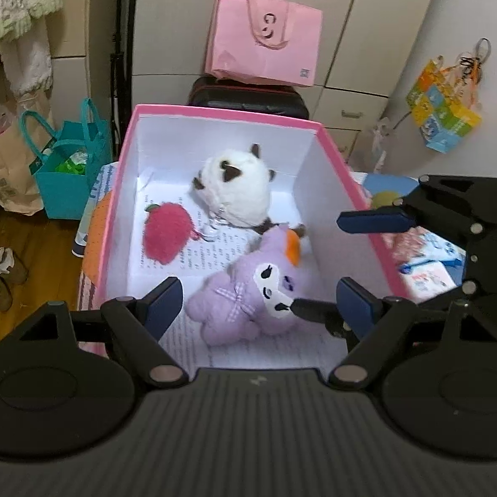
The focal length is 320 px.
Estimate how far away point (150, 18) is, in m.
0.77
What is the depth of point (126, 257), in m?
0.26
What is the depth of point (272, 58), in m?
0.83
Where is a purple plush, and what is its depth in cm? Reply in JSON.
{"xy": [244, 301], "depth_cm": 24.5}
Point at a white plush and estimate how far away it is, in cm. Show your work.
Location: (242, 197)
Opposite edges: (218, 154), (258, 225)
Apparent span = √((258 − 218)² + (225 − 154)²) = 81 px
Actual span ≈ 8.5 cm
Distance = focal length × actual span / apparent span = 320 × 8.5 / 81 = 33.6 cm
